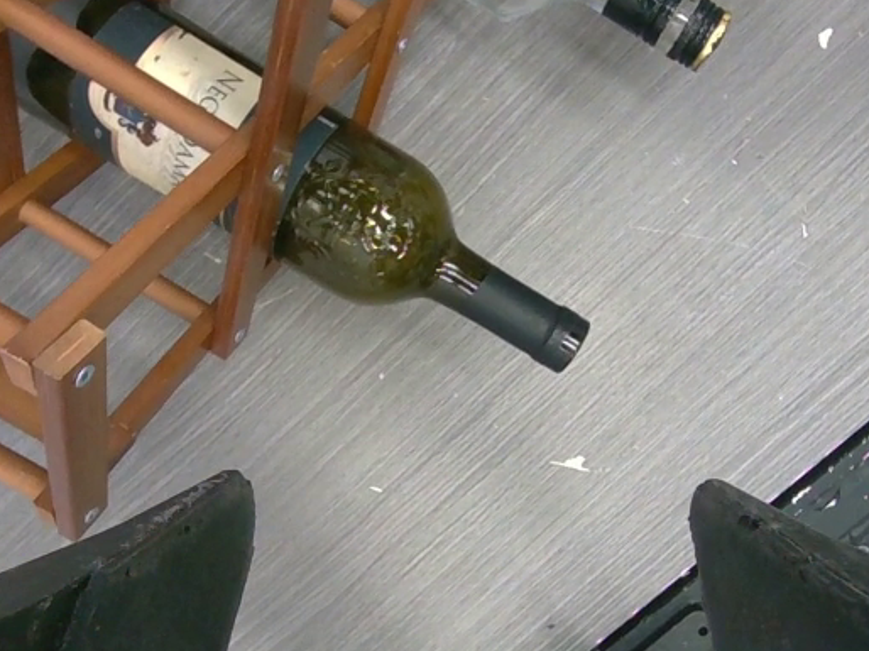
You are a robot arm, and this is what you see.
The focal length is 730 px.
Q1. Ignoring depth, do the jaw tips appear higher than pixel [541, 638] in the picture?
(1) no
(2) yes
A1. 2

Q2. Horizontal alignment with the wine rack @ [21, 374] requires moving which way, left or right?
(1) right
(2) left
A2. 2

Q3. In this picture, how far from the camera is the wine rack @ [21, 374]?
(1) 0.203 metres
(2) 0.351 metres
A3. 1

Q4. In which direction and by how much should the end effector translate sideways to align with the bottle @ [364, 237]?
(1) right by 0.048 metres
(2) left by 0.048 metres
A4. 2

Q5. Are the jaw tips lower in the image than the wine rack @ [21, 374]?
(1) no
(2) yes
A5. 2

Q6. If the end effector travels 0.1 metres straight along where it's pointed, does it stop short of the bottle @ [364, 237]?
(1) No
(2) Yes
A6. 2

